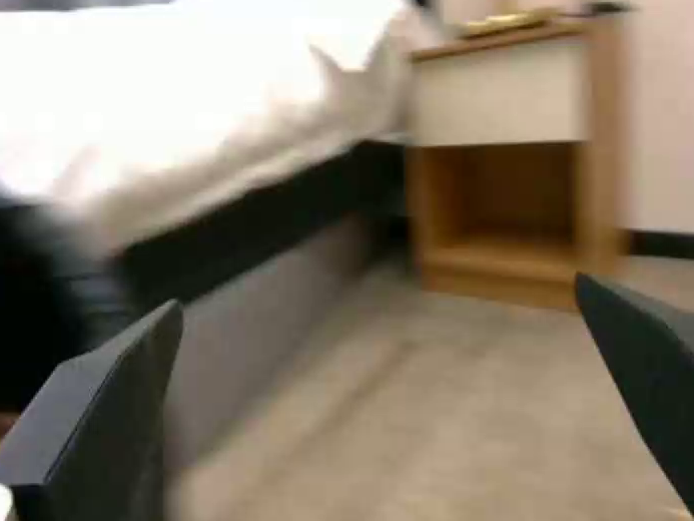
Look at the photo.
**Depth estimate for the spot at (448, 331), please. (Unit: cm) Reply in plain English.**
The z-distance from the camera to the spot at (448, 331) is 104.5cm.

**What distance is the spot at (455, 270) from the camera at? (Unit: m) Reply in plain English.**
The range from the camera to the spot at (455, 270) is 1.175m.

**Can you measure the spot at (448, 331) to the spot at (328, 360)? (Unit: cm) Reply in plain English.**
From the spot at (448, 331) to the spot at (328, 360) it is 25.4cm.

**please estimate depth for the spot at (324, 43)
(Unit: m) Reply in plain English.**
Looking through the camera, the spot at (324, 43) is about 0.903m away.

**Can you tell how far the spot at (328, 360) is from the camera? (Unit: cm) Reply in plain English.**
Seen from the camera, the spot at (328, 360) lies at a depth of 102.6cm.

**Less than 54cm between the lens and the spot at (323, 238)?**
no

